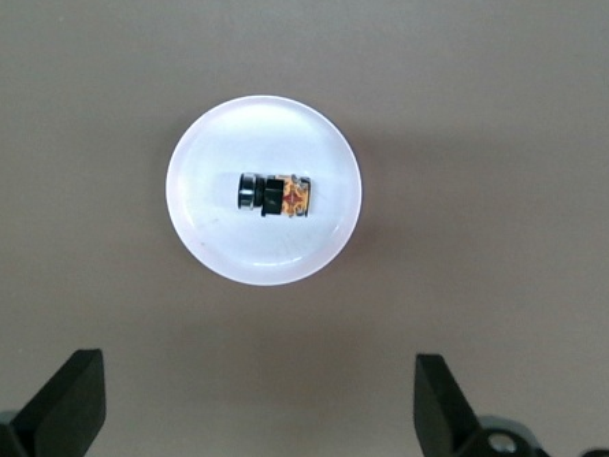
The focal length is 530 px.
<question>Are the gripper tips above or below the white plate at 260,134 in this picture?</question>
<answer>The gripper tips appear below the white plate at 260,134 in the picture.</answer>
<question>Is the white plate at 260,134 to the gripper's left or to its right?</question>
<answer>For the white plate at 260,134, it's left.</answer>
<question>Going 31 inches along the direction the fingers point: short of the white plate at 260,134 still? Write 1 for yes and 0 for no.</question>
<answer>0</answer>
